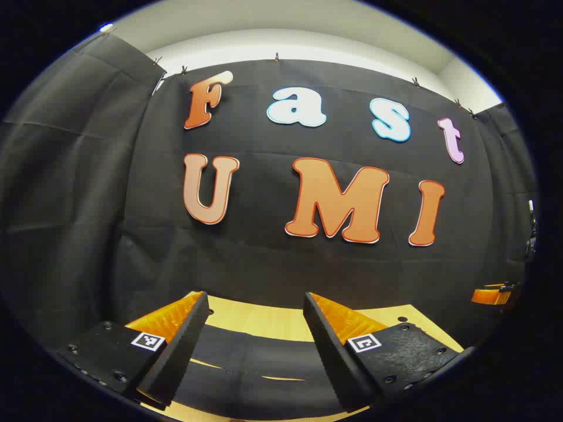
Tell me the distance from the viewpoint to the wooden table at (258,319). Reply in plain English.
The wooden table at (258,319) appears at a camera distance of 631 millimetres.
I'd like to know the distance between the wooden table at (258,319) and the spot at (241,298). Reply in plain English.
The 3D distance between the wooden table at (258,319) and the spot at (241,298) comes to 183 millimetres.
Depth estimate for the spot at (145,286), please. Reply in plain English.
The camera sees the spot at (145,286) at a depth of 696 millimetres.
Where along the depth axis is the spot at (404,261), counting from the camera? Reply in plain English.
The estimated depth of the spot at (404,261) from the camera is 630 millimetres.
